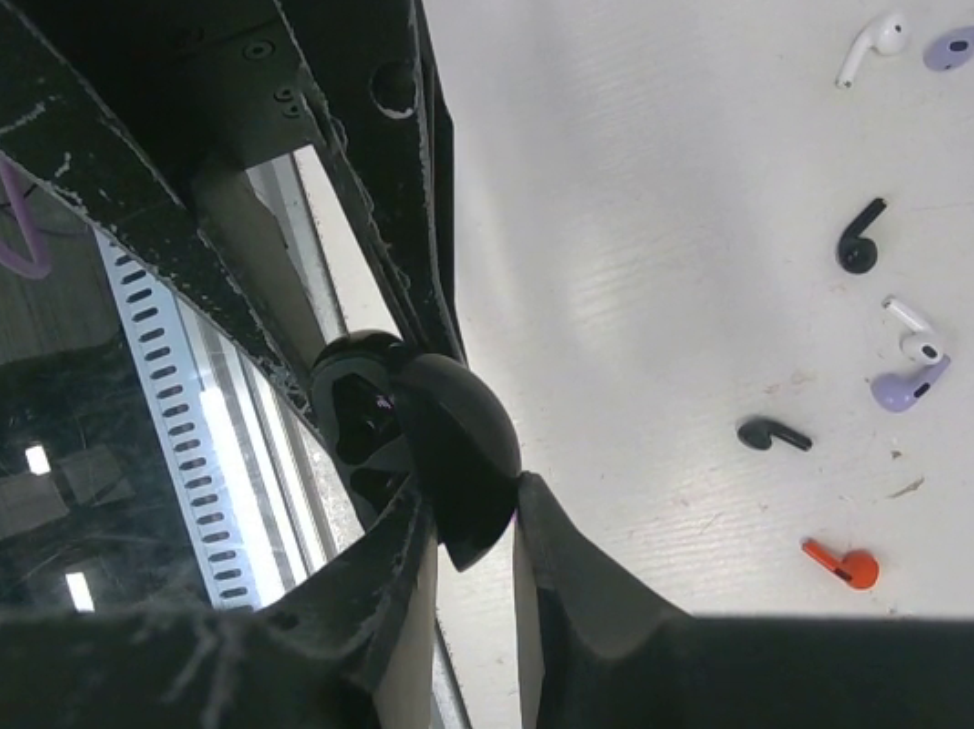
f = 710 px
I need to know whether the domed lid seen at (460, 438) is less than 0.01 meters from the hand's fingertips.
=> no
